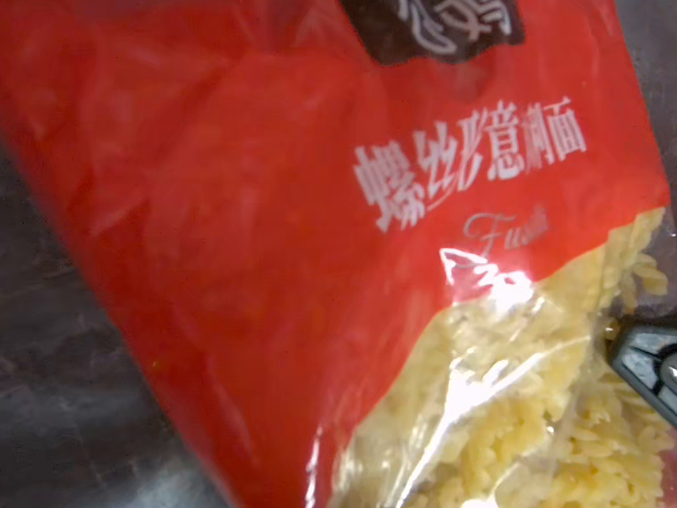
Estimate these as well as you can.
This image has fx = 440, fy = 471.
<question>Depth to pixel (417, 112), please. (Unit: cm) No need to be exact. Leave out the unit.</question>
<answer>8</answer>
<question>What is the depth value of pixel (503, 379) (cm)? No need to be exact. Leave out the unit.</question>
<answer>11</answer>
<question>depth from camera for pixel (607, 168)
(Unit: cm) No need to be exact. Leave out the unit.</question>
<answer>11</answer>
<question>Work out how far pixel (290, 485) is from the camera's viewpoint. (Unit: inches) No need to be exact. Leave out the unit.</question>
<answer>3</answer>
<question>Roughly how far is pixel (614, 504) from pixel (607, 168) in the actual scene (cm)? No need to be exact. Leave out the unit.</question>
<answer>9</answer>
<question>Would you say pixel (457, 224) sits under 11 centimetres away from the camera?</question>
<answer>yes</answer>
